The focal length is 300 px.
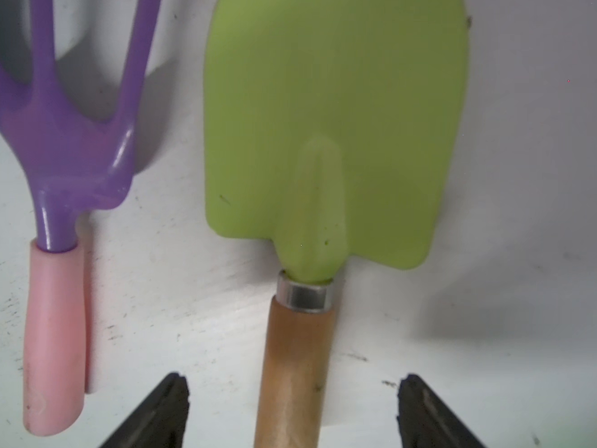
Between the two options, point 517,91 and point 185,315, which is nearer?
point 517,91

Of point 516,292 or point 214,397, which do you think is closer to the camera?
point 516,292

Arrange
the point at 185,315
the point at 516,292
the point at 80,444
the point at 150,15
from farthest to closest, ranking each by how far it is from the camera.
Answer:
the point at 80,444 > the point at 185,315 > the point at 516,292 > the point at 150,15

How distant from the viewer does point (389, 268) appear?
0.108 meters

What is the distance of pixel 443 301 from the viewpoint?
0.351ft

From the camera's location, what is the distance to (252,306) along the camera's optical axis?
12.4 cm

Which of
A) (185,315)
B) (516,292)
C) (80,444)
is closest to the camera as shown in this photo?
(516,292)

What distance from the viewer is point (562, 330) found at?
10.1 centimetres

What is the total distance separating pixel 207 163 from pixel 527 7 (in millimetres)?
94

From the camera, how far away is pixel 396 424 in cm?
12.9

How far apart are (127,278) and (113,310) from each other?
0.068 feet

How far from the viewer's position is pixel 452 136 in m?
0.084

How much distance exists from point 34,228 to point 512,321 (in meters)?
0.196

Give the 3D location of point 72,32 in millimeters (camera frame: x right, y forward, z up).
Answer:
(-78, 100, 61)

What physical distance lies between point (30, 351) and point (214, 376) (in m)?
0.079

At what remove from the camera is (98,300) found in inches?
5.50

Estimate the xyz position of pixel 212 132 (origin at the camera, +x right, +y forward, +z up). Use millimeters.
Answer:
(-27, 93, 27)

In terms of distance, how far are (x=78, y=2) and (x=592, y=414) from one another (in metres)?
0.216

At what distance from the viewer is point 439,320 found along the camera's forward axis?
0.110 metres

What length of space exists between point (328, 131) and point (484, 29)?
0.046 m

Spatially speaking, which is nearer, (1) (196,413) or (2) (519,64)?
(2) (519,64)

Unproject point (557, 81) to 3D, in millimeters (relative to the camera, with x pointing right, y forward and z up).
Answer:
(67, 80, 34)

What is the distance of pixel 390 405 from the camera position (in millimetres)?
126
